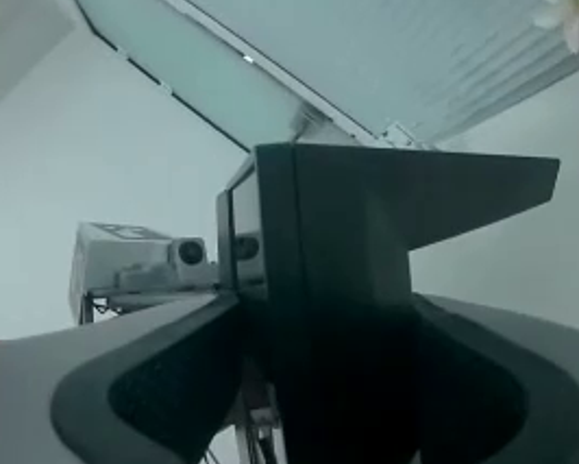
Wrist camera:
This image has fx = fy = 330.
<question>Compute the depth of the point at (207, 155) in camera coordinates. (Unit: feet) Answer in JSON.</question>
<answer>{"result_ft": 5}</answer>
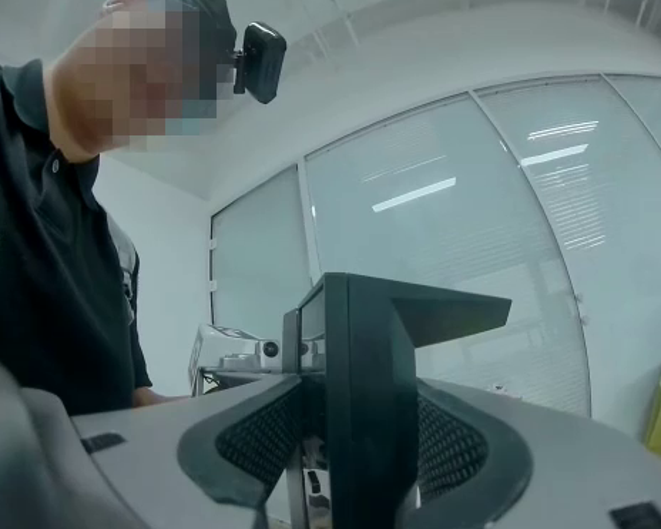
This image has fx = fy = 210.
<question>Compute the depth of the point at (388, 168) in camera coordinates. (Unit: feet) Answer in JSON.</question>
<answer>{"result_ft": 3}</answer>
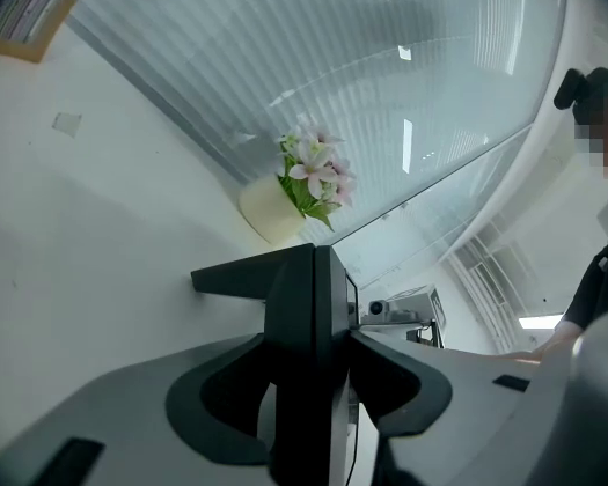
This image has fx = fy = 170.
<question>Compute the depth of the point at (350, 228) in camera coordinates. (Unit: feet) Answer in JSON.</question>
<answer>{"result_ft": 2}</answer>
